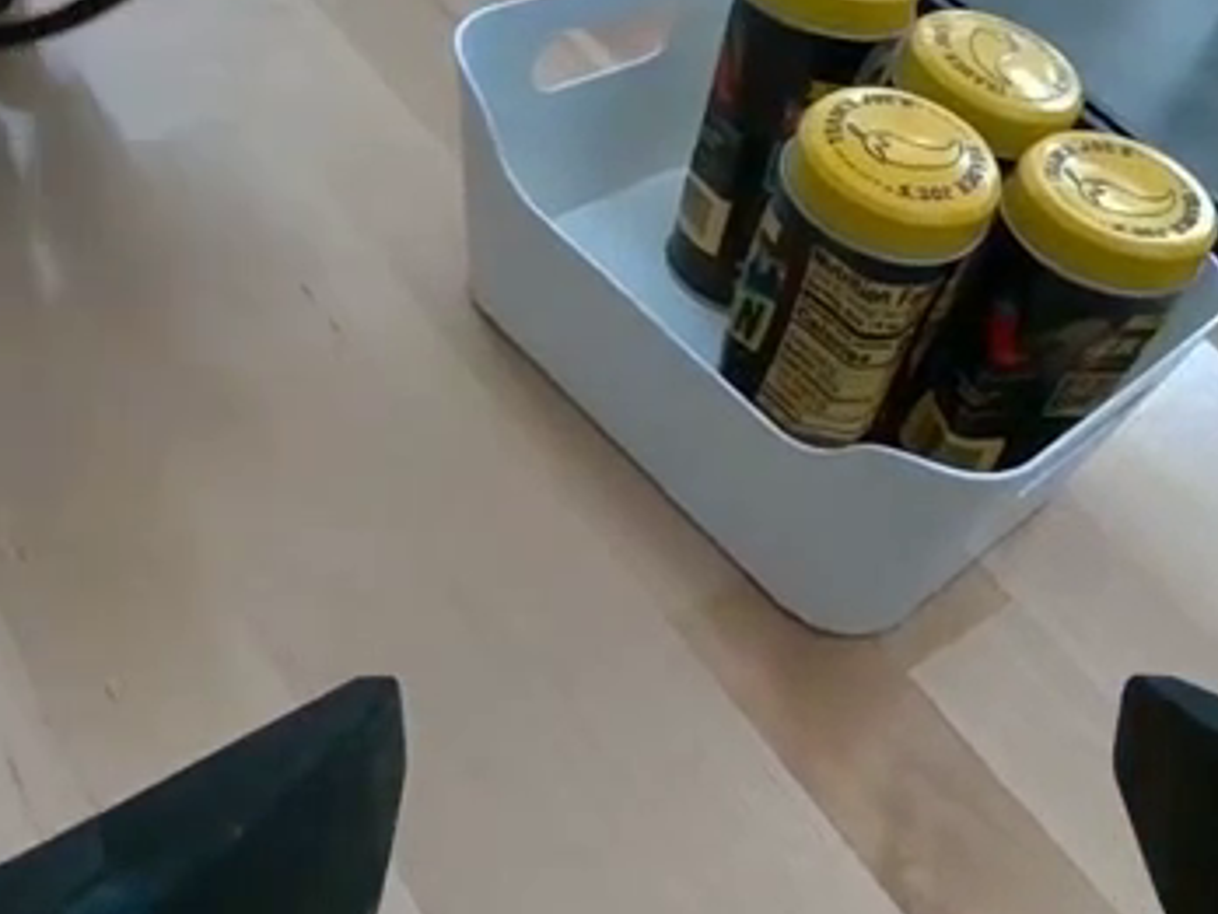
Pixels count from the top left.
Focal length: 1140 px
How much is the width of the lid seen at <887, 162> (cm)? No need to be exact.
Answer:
roughly 5 centimeters
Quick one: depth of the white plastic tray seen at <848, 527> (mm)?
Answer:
roughly 273 millimeters
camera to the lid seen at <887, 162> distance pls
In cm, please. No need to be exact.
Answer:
roughly 25 centimeters
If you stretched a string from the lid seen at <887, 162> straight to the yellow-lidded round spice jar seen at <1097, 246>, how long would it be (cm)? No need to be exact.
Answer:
roughly 5 centimeters
